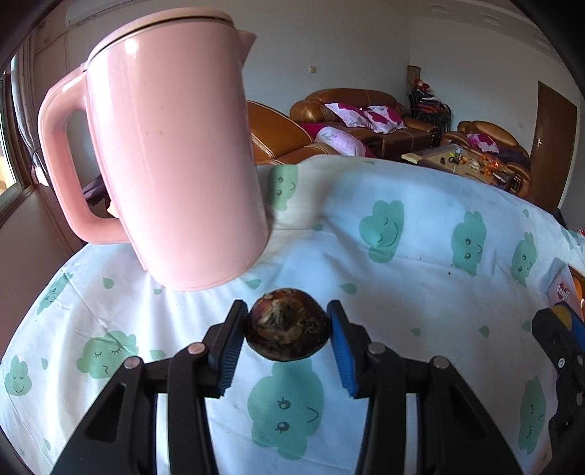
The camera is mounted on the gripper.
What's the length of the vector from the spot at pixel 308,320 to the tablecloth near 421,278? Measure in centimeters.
About 13.2 cm, straight-line.
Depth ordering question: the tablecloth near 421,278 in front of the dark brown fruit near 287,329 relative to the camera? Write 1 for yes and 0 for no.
0
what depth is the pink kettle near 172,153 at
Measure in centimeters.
Estimated at 11.6 cm.
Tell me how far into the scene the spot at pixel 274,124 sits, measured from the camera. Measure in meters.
Estimated at 0.924 m.
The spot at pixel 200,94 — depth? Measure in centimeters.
That's 10.4 cm.
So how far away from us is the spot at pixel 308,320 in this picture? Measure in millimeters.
Maybe 98 mm.
